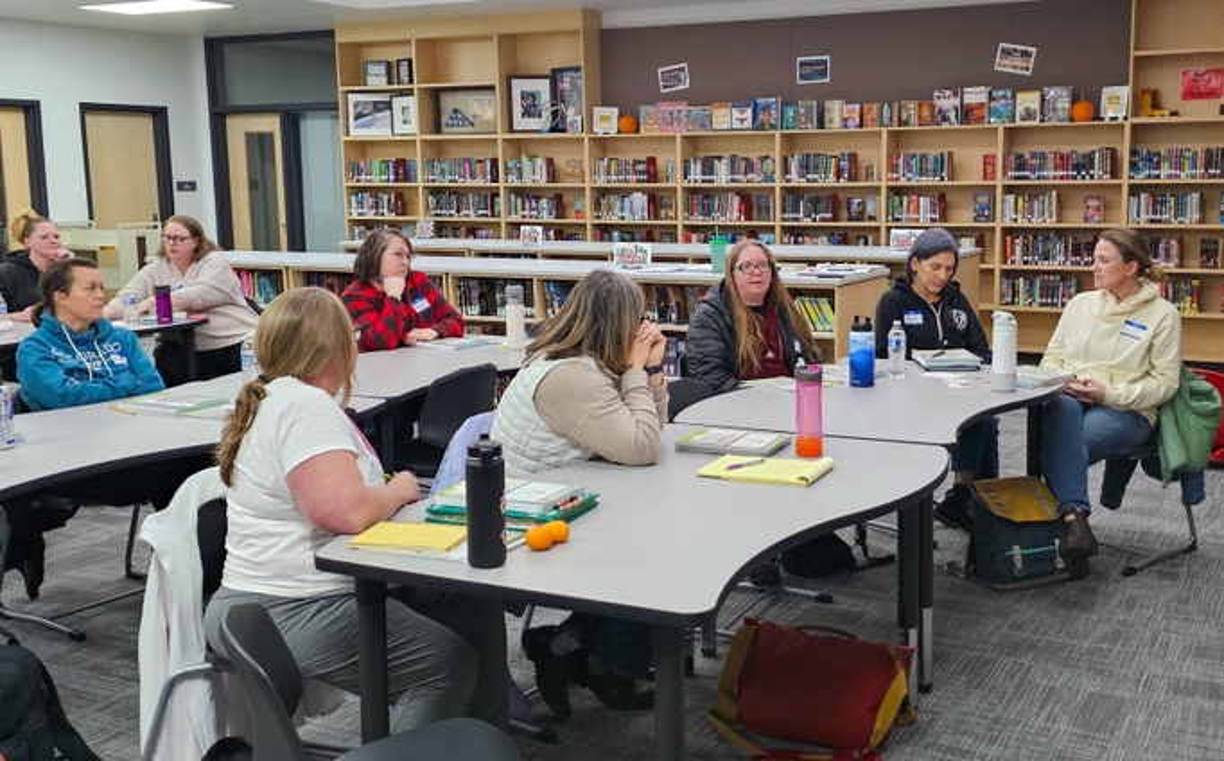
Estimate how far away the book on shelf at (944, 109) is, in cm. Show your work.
Endpoints: (946, 88), (946, 126)
Physical size ≈ 28.1 cm
Size in the image = 126 − 88 = 38 px
Focal length ≈ 1230 px
Distance from the camera = focal length × physical size ÷ size in the image = 1230 × 28.1 ÷ 38 = 909.6 cm
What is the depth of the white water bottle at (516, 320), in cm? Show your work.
Endpoints: (514, 285), (515, 349)
Physical size ≈ 25.6 cm
Size in the image = √((515 − 514)² + (349 − 285)²) = 64 px
Distance from the camera = focal length × physical size ÷ size in the image = 1230 × 25.6 ÷ 64 = 492.0 cm
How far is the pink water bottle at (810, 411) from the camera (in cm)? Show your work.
Endpoints: (809, 364), (808, 458)
Physical size ≈ 22.6 cm
Size in the image = √((809 − 808)² + (458 − 364)²) = 94 px
Distance from the camera = focal length × physical size ÷ size in the image = 1230 × 22.6 ÷ 94 = 295.7 cm
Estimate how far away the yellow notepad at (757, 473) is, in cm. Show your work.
Endpoints: (698, 469), (828, 472)
Physical size ≈ 29.2 cm
Size in the image = √((828 − 698)² + (472 − 469)²) = 130 px
Distance from the camera = focal length × physical size ÷ size in the image = 1230 × 29.2 ÷ 130 = 276.3 cm
